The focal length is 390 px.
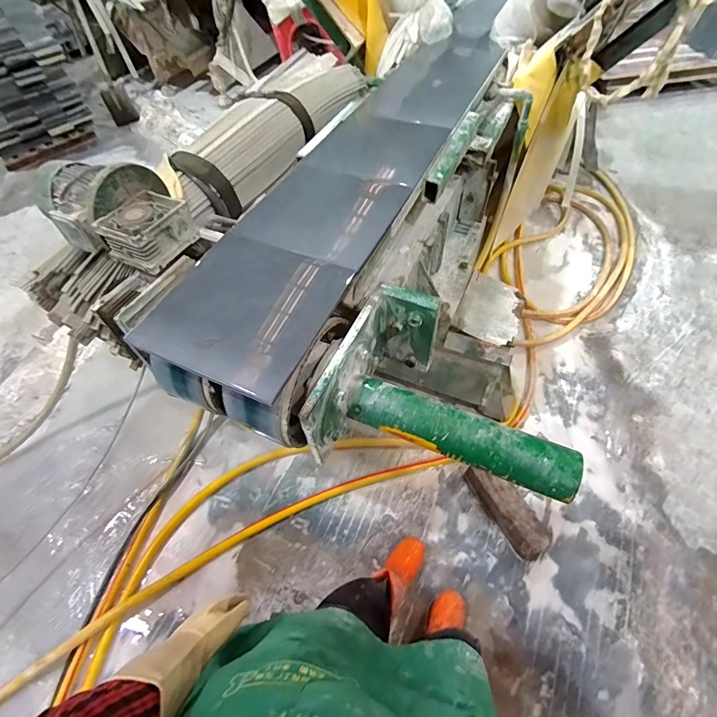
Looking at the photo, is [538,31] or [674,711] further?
[538,31]

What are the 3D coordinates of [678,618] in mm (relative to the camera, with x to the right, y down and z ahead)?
(894, 727, 1091)

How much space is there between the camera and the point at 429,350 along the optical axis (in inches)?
34.05

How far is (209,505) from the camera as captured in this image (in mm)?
1253

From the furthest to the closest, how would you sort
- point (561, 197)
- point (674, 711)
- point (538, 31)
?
1. point (561, 197)
2. point (538, 31)
3. point (674, 711)

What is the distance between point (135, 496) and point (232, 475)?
305 mm

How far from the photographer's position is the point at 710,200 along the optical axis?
6.736 ft

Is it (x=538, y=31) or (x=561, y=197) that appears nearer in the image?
(x=538, y=31)

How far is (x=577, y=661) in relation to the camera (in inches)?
40.64

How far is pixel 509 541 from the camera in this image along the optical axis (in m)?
1.163

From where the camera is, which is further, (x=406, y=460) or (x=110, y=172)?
(x=406, y=460)

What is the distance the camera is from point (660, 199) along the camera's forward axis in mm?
2102

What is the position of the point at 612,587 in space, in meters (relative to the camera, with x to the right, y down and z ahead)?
(0.738, 0.665, 1.132)

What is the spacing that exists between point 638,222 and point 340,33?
1.686 m

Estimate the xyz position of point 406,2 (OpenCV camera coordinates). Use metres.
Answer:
(0.167, -1.241, 1.358)

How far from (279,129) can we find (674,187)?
7.181 feet

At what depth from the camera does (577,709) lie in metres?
0.972

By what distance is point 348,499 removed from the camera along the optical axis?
49.84 inches

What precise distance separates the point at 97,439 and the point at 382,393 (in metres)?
1.186

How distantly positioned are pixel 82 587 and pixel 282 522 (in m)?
0.570

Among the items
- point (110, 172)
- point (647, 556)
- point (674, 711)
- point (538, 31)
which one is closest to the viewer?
point (110, 172)

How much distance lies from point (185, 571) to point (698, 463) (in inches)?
66.53

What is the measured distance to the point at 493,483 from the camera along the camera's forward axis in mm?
1212
